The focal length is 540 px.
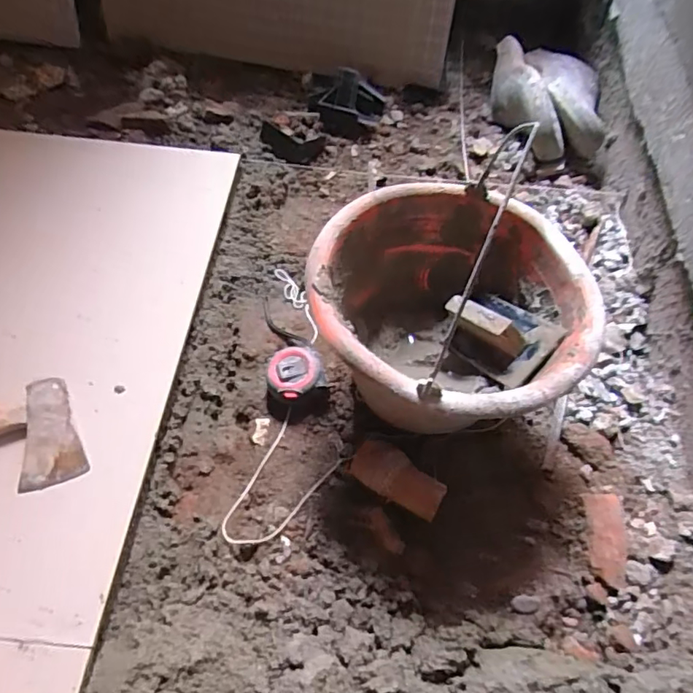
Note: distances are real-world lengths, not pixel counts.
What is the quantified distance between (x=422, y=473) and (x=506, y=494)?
0.279 ft

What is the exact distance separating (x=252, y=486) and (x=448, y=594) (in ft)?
0.684

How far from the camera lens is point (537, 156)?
2.529 feet

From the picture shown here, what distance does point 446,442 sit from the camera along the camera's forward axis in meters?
0.561

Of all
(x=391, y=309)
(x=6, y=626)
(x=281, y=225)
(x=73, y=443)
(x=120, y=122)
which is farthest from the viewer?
(x=120, y=122)

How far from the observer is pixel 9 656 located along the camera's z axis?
16.17 inches

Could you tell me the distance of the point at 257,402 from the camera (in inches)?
23.27

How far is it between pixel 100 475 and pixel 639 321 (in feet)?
1.997

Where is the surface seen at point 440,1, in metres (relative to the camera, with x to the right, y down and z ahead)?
(0.144, -0.528, 0.830)

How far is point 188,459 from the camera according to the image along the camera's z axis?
0.534 m

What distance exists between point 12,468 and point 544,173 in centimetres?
75.7

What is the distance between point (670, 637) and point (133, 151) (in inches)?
31.81

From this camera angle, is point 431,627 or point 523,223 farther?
point 523,223

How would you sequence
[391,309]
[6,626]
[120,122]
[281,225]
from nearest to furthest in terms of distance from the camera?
[6,626]
[391,309]
[281,225]
[120,122]

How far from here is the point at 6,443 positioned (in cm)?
49.5

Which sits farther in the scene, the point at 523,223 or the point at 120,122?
the point at 120,122

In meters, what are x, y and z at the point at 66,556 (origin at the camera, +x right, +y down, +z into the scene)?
(-0.234, 0.175, 0.452)

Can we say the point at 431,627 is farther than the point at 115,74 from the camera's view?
No

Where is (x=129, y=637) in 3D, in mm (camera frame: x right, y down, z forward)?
(-170, 228, 426)

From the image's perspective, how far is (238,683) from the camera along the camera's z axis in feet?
1.364

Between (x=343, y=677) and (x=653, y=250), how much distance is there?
56.9cm

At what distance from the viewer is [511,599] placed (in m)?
0.474

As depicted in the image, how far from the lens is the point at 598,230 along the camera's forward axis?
71.8 cm
